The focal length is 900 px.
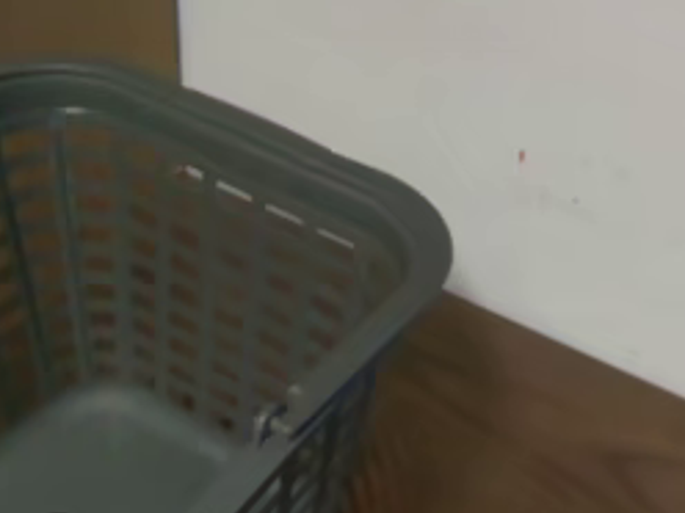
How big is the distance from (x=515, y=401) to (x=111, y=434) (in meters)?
0.311

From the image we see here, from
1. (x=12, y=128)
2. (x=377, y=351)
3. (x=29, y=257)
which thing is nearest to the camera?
(x=377, y=351)

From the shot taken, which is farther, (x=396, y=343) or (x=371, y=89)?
(x=371, y=89)

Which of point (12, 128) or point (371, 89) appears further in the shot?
point (371, 89)

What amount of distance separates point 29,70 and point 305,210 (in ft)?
0.599

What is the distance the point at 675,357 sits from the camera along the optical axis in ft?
2.414

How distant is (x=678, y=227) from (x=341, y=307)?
302mm

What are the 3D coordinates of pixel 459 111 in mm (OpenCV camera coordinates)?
(97, -119, 730)

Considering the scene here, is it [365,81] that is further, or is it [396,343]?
[365,81]

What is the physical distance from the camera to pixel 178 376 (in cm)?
67.2

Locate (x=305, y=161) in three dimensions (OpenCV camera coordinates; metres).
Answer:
(-0.018, -0.052, 0.498)

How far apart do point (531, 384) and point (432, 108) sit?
24.9 cm

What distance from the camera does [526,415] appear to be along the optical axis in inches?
28.71

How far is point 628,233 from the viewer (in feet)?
2.290

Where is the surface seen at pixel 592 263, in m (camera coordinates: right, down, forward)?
(0.211, 0.006, 0.735)

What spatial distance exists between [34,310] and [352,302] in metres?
0.246

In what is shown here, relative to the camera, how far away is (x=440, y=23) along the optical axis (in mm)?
699

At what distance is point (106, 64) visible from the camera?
1.851 feet

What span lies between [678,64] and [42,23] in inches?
18.52

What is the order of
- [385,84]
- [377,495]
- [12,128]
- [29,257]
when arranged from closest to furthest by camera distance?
[12,128]
[29,257]
[377,495]
[385,84]

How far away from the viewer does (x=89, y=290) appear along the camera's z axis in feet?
2.148

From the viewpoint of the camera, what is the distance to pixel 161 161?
56.0 cm

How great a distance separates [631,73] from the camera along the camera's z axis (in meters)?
0.626
